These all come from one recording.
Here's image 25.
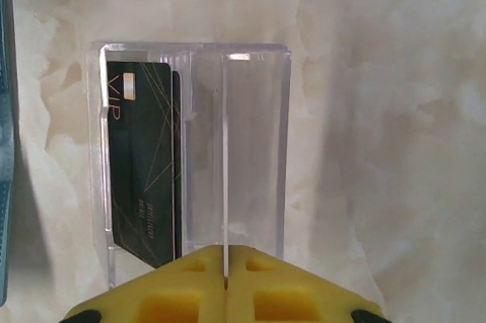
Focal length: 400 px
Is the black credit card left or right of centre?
left

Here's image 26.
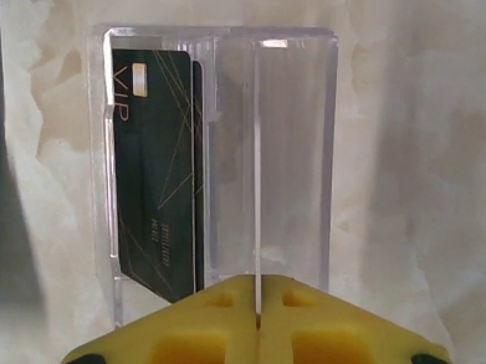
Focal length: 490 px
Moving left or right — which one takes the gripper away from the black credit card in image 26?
right

